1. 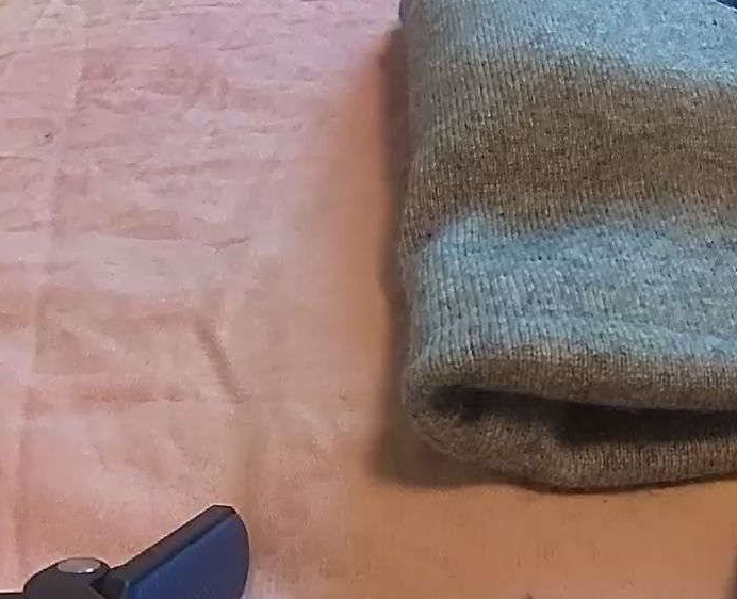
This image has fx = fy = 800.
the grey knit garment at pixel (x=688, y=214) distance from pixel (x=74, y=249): 6.8 inches
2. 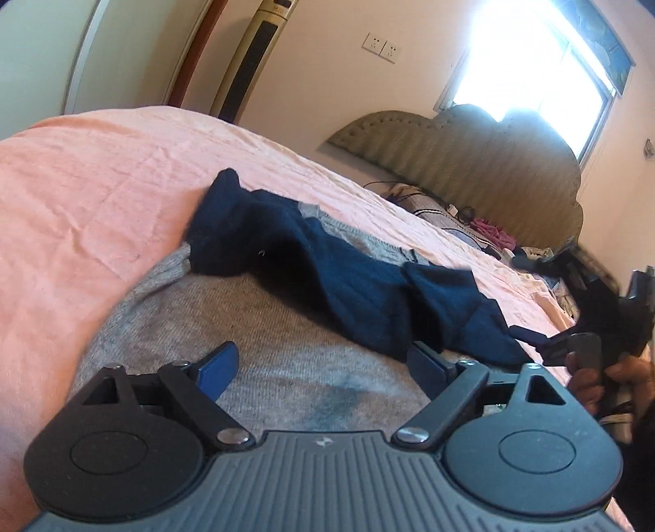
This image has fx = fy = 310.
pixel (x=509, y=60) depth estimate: 42.5 inches
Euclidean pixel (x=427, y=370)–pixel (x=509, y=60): 69.1 inches
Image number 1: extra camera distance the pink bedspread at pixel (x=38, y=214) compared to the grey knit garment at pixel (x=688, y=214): 2.7 inches
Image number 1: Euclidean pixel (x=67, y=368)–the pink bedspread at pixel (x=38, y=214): 3.3 inches
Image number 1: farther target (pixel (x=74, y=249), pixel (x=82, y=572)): pixel (x=74, y=249)
